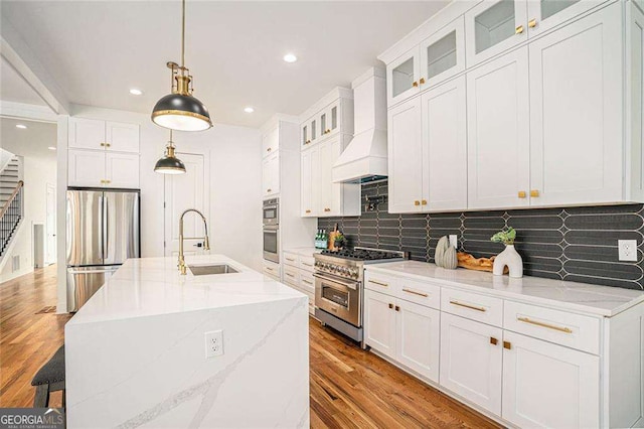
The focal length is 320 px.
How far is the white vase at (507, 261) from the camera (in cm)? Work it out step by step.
Endpoints: (510, 244), (510, 277)
True size ~ 23.5 cm
Size in pixels = 277 - 244 = 33 px
Distance from the camera = focal length * true size / size in pixels = 320 * 23.5 / 33 = 227.9 cm
